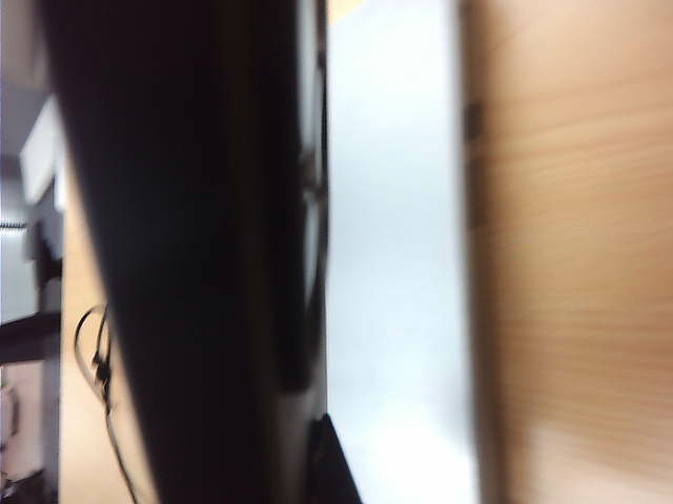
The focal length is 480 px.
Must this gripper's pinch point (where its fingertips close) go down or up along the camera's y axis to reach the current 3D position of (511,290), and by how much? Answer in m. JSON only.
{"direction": "up", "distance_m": 0.022}

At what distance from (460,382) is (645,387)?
0.057 meters

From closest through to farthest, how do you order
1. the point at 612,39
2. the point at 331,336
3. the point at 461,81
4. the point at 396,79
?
the point at 612,39 < the point at 461,81 < the point at 396,79 < the point at 331,336

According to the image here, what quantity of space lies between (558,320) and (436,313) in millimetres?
42

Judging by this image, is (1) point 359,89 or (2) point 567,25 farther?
(1) point 359,89

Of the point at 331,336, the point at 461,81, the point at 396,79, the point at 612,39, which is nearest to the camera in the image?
the point at 612,39

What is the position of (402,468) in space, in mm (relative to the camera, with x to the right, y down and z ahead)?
(24, 89, 195)

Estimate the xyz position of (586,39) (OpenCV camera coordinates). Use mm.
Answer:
(83, -72, 163)

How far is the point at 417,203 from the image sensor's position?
19.0 centimetres

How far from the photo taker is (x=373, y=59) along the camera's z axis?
0.210 metres

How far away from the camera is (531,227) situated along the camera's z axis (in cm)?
17.6

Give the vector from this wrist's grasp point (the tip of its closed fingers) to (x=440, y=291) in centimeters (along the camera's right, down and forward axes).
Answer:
(4.6, -2.2, 8.6)

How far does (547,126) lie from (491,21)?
2.05 inches

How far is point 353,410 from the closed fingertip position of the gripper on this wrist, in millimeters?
127

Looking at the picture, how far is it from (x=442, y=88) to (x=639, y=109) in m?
0.066

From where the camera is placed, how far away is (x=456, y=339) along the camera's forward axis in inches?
6.92

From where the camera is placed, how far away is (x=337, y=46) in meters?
0.229

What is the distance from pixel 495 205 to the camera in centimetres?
18.4

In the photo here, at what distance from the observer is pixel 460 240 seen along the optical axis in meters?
0.176

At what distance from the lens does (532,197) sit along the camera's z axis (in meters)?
0.176

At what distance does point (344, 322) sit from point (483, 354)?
0.224 ft

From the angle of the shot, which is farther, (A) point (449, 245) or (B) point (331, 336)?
(B) point (331, 336)

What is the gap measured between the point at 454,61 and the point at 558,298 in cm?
9.4

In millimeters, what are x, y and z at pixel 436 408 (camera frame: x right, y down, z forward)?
(36, 60, 182)

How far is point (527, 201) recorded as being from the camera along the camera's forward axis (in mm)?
177

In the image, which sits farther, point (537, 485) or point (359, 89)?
point (359, 89)
